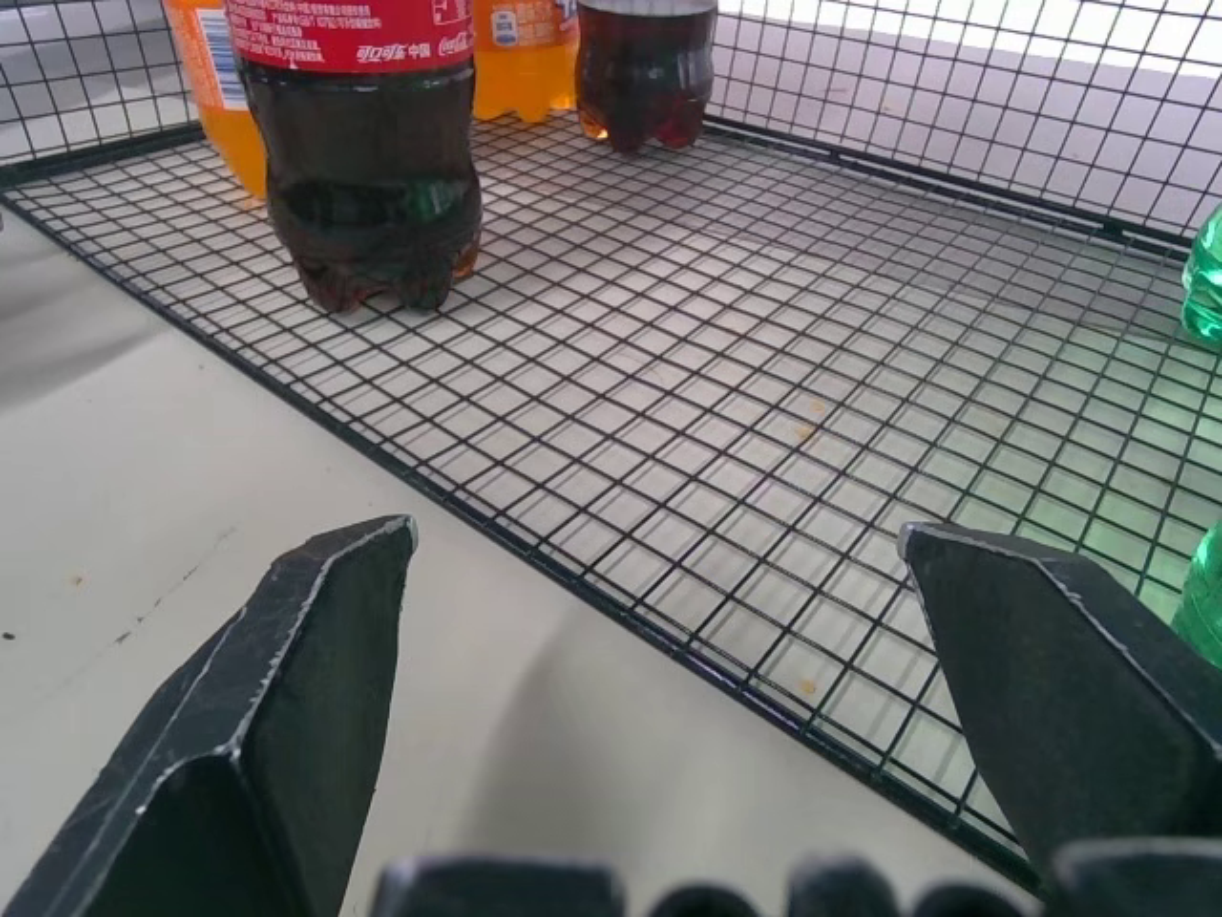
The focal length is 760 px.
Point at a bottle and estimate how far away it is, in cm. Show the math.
Location: (358, 86)
Edge pixels: (267, 157), (467, 148)
Apparent span = √((467 - 267)² + (157 - 148)²) = 200 px
Physical span ≈ 5.4 cm
Depth = focal length · physical span / apparent span = 760 · 5.4 / 200 = 20.5 cm
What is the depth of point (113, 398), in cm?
19.9
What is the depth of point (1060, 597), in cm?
7.2
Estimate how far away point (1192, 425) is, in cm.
20.8
